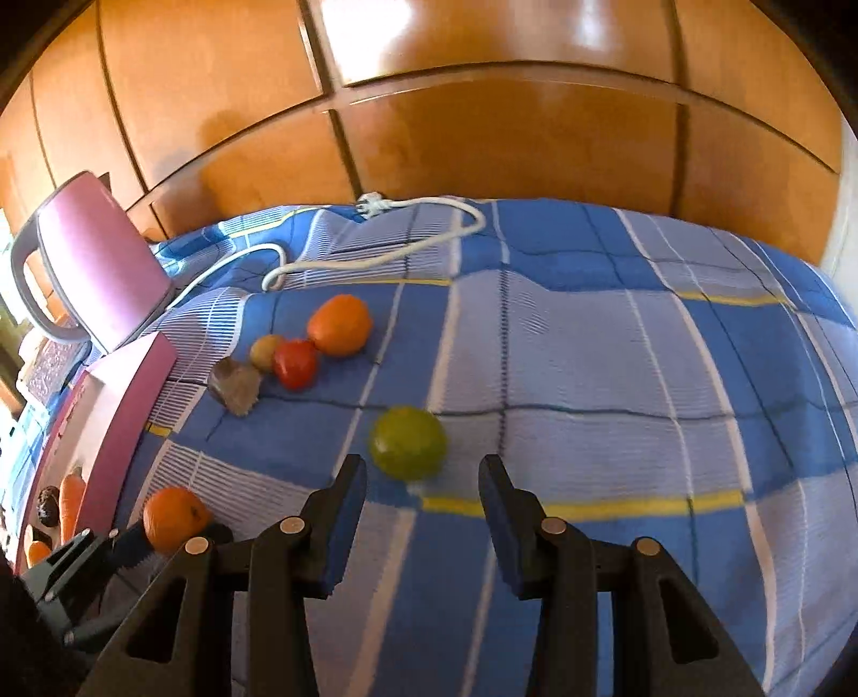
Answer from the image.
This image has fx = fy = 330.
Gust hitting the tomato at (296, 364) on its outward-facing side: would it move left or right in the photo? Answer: Right
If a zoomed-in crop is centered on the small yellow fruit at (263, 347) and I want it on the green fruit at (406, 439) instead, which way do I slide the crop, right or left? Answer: Right
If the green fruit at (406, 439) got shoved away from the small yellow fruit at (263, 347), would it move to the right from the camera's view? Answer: Yes
